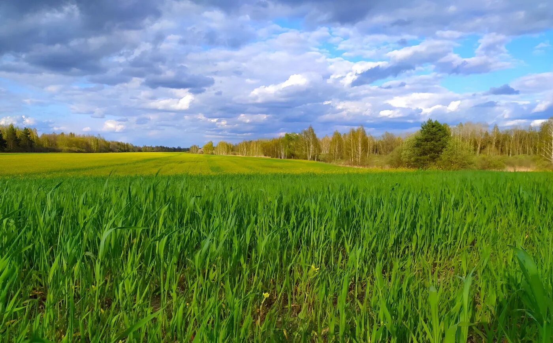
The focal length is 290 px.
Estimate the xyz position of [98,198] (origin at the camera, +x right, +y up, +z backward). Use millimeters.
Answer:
(-2166, -325, -3596)

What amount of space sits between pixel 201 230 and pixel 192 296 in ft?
1.60

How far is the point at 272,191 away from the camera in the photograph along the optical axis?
4207mm

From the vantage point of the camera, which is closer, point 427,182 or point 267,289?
point 267,289

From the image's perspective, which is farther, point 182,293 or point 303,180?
point 303,180

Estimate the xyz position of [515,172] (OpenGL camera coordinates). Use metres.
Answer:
(11.53, -0.05, -14.23)

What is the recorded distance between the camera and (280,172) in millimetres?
23938

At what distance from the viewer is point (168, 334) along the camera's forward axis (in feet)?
5.00

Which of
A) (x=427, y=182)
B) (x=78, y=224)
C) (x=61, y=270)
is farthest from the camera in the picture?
(x=427, y=182)

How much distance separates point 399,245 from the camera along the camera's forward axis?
3.10m

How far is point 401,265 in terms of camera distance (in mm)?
2500

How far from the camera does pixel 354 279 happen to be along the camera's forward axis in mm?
2564

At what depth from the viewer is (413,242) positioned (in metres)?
2.96

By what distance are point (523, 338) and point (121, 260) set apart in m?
2.65

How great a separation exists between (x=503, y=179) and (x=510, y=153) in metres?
88.3

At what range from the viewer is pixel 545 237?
2873mm

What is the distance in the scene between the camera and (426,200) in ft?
12.5

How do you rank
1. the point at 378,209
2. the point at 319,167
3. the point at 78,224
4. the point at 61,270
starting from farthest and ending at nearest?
the point at 319,167, the point at 378,209, the point at 78,224, the point at 61,270

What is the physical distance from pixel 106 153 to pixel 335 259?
229ft

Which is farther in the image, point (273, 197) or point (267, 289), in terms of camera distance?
point (273, 197)

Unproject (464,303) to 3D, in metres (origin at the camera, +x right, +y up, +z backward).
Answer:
(0.77, -0.54, -1.21)

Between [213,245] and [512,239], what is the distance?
11.7 feet

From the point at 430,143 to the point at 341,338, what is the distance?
1778 inches
